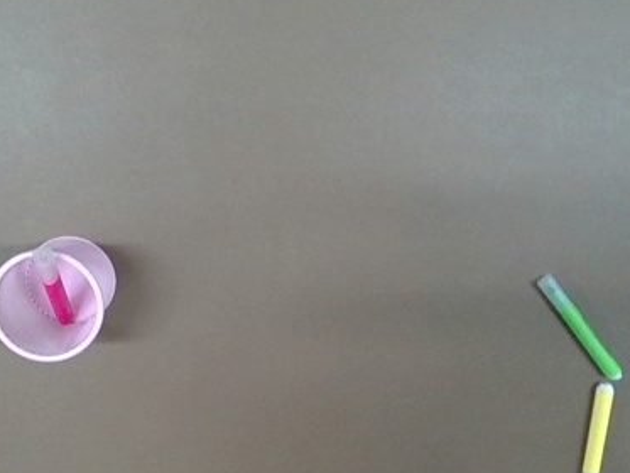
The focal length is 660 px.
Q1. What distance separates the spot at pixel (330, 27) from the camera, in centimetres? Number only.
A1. 58.8

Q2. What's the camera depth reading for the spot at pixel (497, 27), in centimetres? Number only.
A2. 61.2

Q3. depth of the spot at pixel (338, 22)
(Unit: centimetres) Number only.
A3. 58.9

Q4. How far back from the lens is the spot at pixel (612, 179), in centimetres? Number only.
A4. 65.0

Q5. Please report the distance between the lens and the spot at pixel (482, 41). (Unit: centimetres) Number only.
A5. 61.2

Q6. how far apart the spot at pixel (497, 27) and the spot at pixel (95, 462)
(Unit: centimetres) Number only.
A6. 55.1

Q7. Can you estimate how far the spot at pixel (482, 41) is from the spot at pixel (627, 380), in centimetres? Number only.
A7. 36.5

